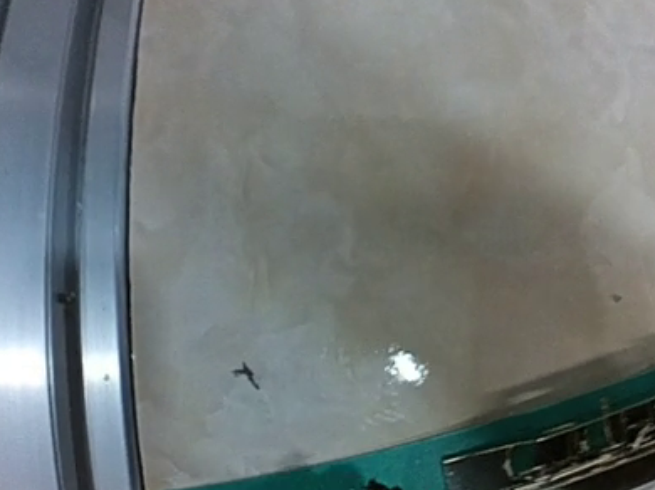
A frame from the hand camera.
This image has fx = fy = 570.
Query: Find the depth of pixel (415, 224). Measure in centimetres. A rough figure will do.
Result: 14
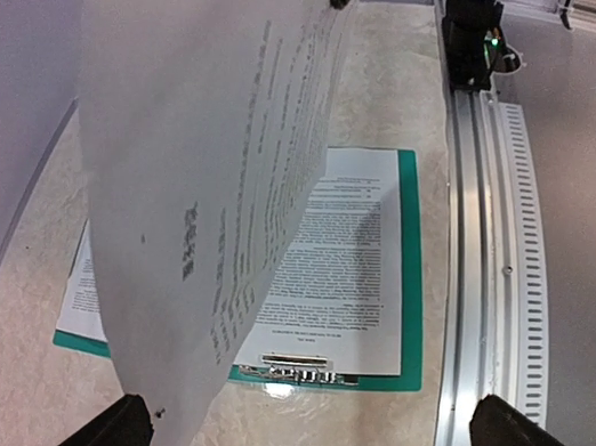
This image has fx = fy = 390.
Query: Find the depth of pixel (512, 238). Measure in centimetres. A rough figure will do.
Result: 44
